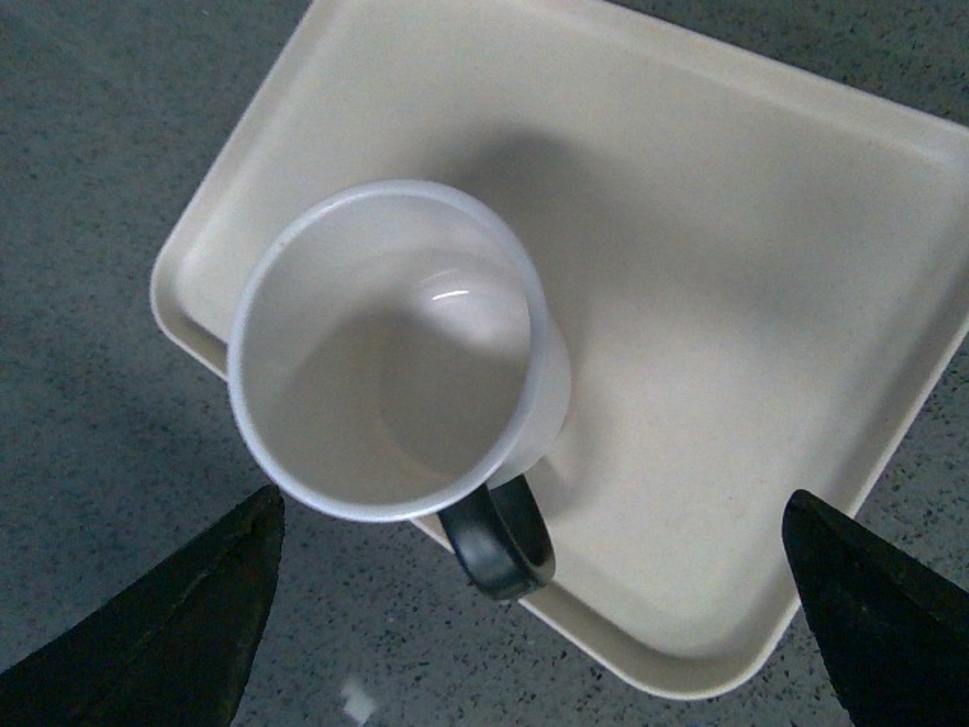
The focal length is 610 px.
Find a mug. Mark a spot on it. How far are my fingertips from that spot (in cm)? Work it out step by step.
Where the fingertips would meet: pixel (532, 506), depth ≈ 10.0 cm
Mug: pixel (401, 379), depth ≈ 24.7 cm
Forward = object depth − fingertip depth = 24.7 − 10.0 = 14.7 cm
Right of the fingertips ≈ -4.2 cm
Down from the fingertips ≈ -1.9 cm
Distance = √(forward² + right² + down²) = √(14.7² + (-4.2)² + (-1.9)²) = 15.4 cm
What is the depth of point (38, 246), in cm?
32.0
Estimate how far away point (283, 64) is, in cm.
28.4
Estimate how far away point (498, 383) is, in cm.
23.5
